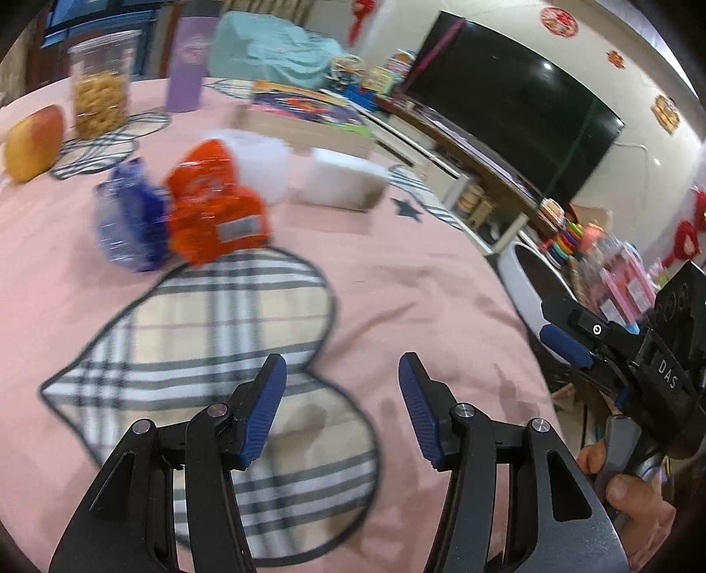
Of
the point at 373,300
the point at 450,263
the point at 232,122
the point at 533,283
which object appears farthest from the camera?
the point at 533,283

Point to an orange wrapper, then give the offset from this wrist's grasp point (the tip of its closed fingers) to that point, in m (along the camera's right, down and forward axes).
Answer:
[212,207], offset (-0.077, -0.085, 0.017)

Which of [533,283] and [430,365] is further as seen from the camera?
[533,283]

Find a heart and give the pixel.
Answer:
(212, 335)

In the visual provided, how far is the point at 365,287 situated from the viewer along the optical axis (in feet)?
0.682

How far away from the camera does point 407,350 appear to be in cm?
18.5

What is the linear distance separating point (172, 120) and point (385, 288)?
37.3 centimetres

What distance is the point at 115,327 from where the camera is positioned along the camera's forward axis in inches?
4.61

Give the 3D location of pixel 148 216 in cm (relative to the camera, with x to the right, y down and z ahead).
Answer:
(-10.6, -4.1, 12.0)

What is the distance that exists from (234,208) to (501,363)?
0.824ft

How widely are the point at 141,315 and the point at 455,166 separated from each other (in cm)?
151.4

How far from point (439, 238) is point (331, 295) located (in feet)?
0.591

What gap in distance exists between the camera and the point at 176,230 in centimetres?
13.9

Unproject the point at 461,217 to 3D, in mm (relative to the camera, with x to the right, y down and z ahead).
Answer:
(656, -389, 1328)

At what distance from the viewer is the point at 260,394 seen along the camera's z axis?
0.087m

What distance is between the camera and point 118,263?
0.124 m

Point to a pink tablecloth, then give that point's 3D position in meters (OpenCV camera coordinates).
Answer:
(397, 273), at (0.050, -0.014, 0.232)

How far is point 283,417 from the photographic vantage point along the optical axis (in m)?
0.129

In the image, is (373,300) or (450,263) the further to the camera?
(450,263)

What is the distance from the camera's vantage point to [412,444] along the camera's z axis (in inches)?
5.61
